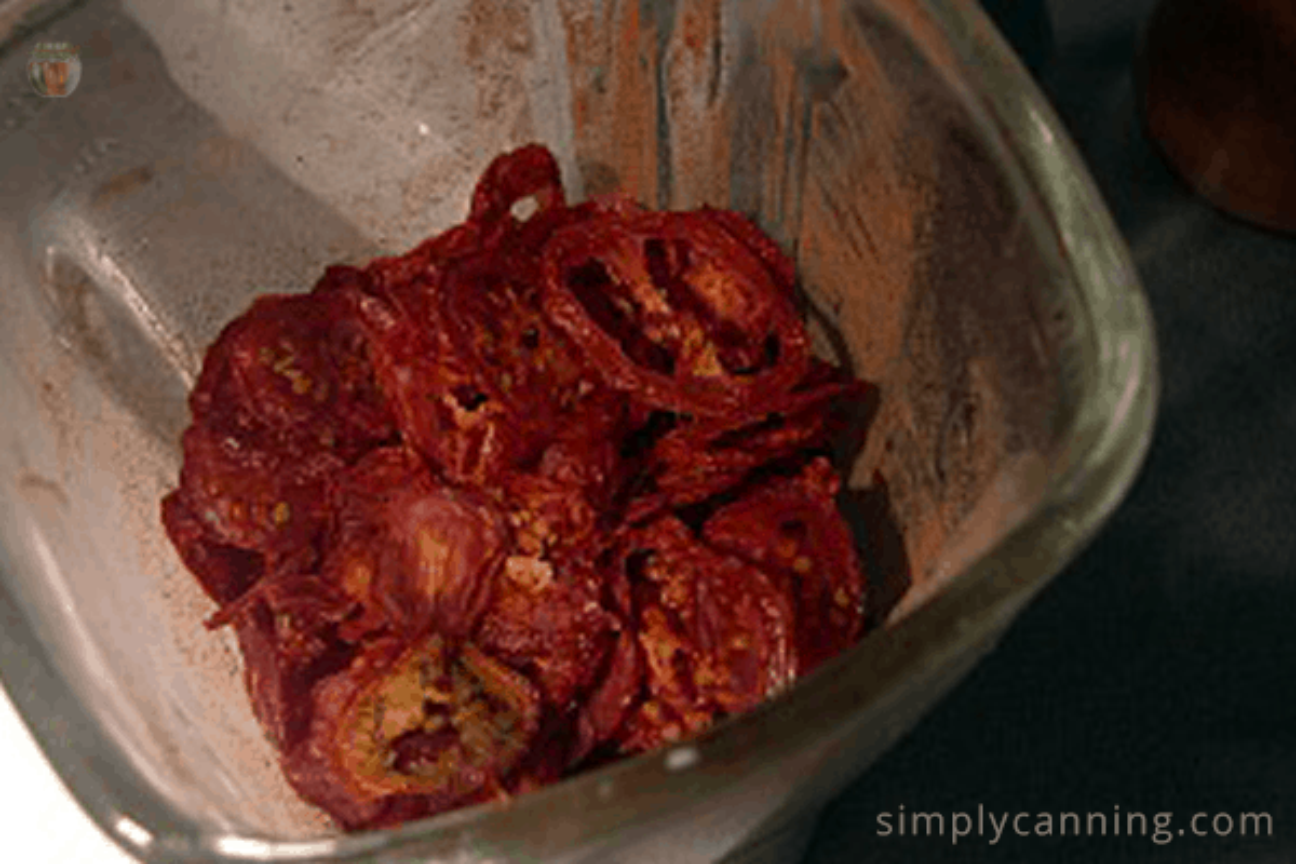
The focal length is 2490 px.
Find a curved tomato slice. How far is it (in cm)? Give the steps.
Location: (677, 312)
Endpoints: (545, 249), (802, 372)
Span in pixels = √((802 − 545)² + (372 − 249)²) = 285 px
True span ≈ 4.0 cm
Depth = focal length × true span / span in pixels = 2490 × 4.0 / 285 = 34.9 cm
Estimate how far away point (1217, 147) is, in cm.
44.8
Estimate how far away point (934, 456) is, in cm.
33.2
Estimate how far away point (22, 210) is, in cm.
34.4
